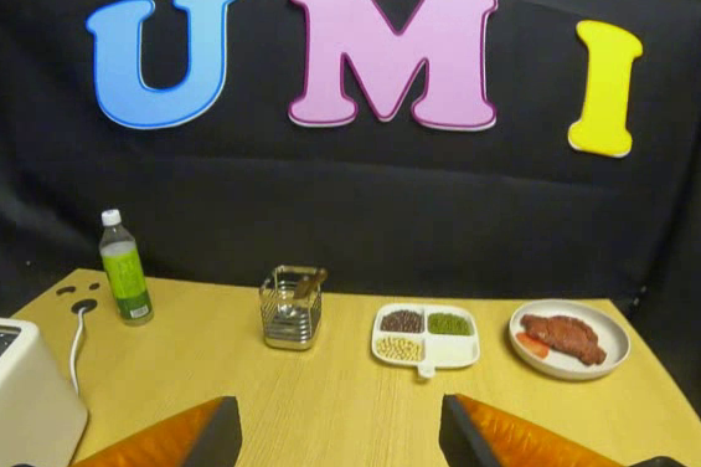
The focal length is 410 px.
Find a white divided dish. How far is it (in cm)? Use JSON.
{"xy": [452, 350], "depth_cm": 53.4}
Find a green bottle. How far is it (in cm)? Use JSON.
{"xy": [120, 260], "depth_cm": 57.4}
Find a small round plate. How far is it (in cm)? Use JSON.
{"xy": [557, 363], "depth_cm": 49.0}
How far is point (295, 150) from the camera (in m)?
0.675
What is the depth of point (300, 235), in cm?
73.8
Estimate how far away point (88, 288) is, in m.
0.735
